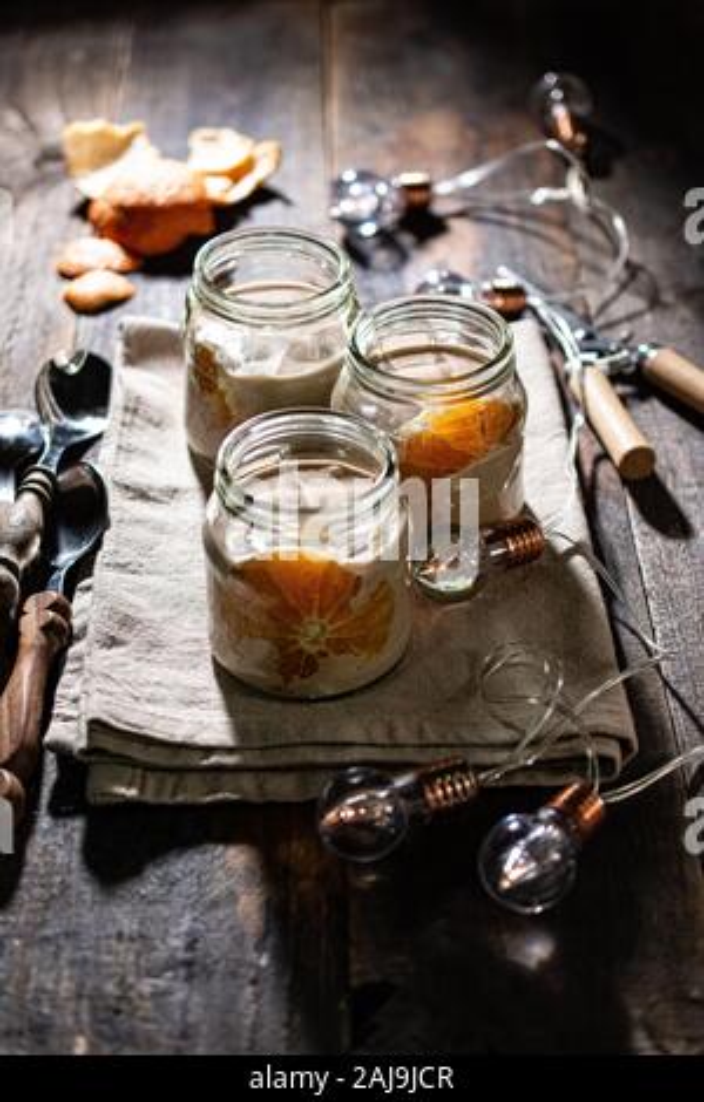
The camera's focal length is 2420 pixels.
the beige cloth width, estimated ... 18.9 centimetres
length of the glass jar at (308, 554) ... 9.8 centimetres
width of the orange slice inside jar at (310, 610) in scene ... 5.4 centimetres
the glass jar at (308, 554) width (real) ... 6.7 centimetres
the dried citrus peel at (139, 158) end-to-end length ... 10.3 centimetres
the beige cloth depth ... 83.1 centimetres
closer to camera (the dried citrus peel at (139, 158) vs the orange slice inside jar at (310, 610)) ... the orange slice inside jar
